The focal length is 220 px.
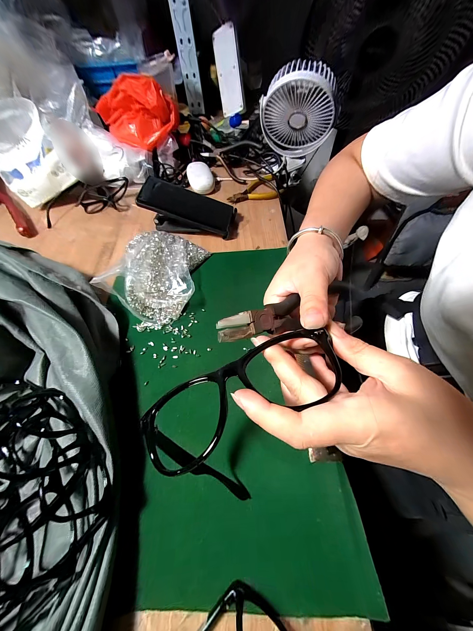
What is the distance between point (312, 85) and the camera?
1.318ft

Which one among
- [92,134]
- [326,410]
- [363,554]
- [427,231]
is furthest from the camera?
[427,231]

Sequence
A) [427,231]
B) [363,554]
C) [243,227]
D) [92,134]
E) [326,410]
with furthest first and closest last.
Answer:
[427,231], [92,134], [243,227], [363,554], [326,410]

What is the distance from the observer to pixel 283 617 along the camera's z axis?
180 millimetres

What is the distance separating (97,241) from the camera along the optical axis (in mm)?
431

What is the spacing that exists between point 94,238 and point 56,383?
305 mm

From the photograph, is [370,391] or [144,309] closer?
[370,391]

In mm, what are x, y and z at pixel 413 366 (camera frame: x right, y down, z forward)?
(102, 29, 125)

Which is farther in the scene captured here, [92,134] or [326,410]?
[92,134]

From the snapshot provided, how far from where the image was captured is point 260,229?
41.8 centimetres

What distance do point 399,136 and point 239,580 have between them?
459 millimetres

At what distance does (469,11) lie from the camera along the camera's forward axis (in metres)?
0.501

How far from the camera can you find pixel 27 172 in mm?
441

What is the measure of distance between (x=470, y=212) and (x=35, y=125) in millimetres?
677

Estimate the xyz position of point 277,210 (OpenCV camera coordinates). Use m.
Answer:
(0.085, -0.217, 0.446)

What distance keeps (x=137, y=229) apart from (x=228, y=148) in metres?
0.279

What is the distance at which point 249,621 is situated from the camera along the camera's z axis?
0.182 m

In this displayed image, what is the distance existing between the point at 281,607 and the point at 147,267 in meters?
0.411

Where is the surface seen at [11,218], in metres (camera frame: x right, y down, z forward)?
(-0.478, -0.206, 0.458)

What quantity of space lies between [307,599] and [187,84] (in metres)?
1.043

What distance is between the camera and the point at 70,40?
611 mm

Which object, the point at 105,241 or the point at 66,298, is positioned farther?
the point at 105,241

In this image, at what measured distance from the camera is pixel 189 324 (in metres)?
0.322
